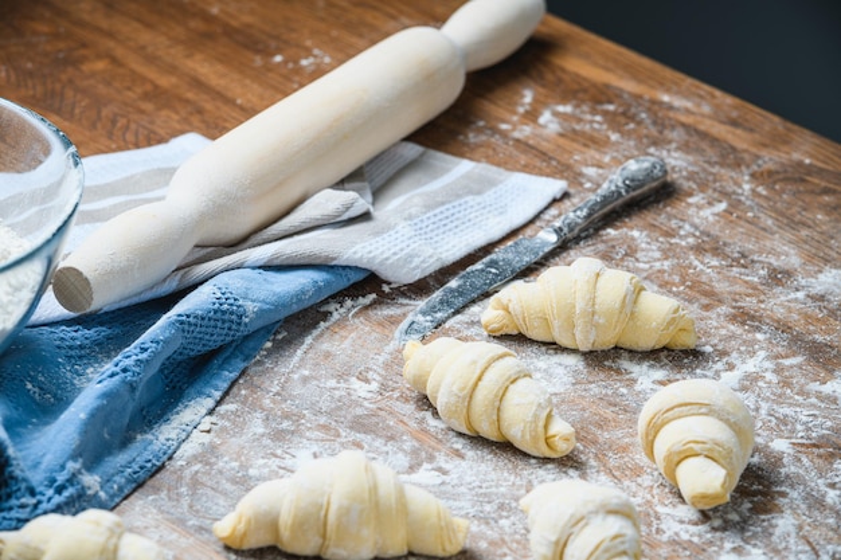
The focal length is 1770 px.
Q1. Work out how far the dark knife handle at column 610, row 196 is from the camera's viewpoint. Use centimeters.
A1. 108.2 centimetres.

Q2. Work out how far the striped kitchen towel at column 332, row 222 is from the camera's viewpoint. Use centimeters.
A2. 104.3 centimetres.

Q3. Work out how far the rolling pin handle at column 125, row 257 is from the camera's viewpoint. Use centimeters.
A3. 94.4 centimetres.

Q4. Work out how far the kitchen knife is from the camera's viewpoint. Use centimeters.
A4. 104.1 centimetres.

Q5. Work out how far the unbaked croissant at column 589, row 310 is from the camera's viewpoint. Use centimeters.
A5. 95.8 centimetres.

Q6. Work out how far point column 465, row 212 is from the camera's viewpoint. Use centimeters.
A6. 108.1 centimetres.

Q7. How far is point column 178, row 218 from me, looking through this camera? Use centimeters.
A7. 98.0 centimetres.

